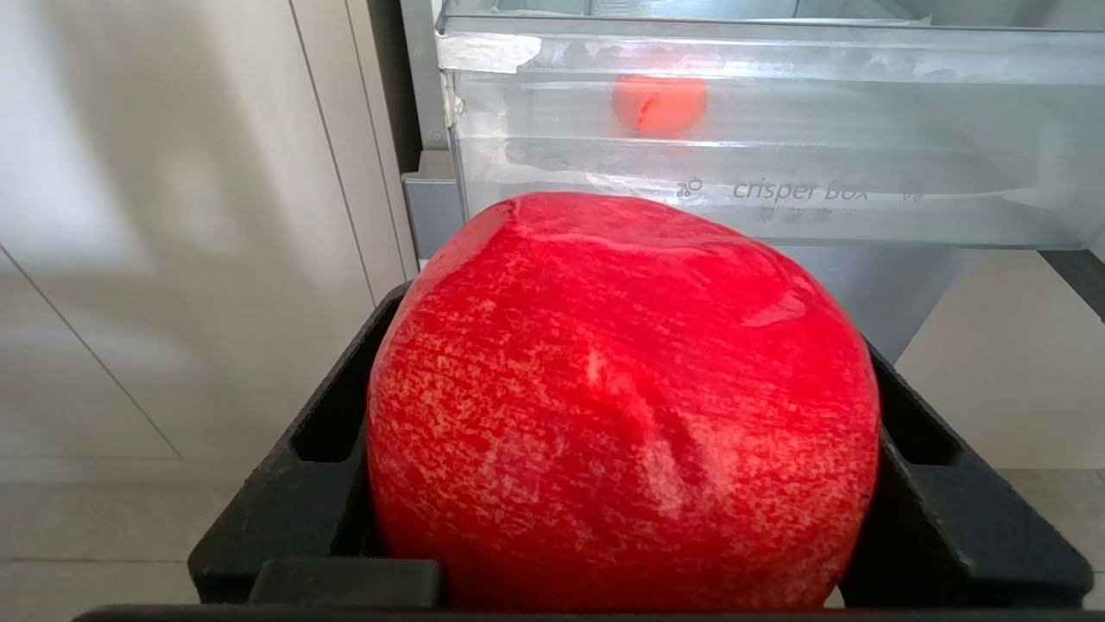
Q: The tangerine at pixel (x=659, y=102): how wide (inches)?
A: 1.3 inches.
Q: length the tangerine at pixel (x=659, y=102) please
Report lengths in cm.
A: 5.4 centimetres.
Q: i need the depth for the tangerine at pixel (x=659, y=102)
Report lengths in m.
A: 0.326 metres.
